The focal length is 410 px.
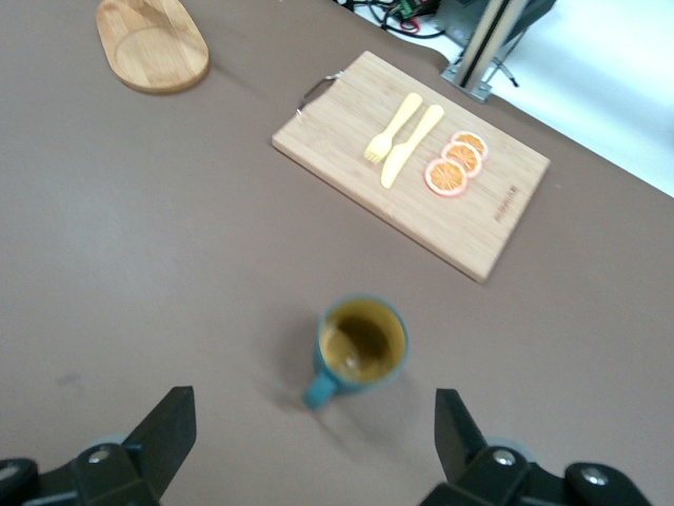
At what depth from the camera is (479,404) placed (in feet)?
1.47

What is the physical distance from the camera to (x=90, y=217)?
0.48 metres

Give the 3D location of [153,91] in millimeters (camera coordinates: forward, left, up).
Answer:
(564, 261, 232)

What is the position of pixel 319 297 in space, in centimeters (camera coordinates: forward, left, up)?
(47.5, 2.4, -4.7)

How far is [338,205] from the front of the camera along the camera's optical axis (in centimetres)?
53.2

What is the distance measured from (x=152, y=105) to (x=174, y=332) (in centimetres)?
32.5

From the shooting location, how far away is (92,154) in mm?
513

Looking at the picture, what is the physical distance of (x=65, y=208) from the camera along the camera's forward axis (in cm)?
47.7

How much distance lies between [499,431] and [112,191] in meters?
0.53

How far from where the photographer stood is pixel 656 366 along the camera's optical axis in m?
0.50

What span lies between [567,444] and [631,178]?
16.87 inches

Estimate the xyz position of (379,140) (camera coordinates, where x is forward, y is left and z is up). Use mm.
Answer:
(560, -54, 160)

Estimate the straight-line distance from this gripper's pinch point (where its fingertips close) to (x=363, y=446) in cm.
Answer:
28.2

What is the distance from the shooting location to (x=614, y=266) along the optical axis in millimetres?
554

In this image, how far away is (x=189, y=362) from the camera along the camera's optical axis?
42.4cm

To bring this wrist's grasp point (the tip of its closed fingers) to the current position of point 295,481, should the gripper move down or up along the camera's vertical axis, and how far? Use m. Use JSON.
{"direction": "down", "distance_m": 0.153}

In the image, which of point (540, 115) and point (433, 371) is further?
point (540, 115)

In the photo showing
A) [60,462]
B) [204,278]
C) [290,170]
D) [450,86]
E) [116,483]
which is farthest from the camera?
[450,86]

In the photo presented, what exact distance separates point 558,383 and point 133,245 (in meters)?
0.52

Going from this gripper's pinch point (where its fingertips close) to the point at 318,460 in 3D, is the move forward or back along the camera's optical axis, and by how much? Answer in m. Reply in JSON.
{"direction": "forward", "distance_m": 0.237}

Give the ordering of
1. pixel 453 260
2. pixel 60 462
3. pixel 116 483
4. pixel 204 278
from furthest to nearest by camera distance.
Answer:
pixel 453 260 > pixel 204 278 > pixel 60 462 > pixel 116 483

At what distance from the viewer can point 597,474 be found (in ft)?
0.31

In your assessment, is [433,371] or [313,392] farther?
[433,371]

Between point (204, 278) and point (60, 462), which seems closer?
point (60, 462)

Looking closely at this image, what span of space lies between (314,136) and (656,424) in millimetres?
543

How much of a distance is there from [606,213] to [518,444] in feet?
1.20

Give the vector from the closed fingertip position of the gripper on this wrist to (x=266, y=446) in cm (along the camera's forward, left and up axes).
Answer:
(23.6, 6.2, -12.4)
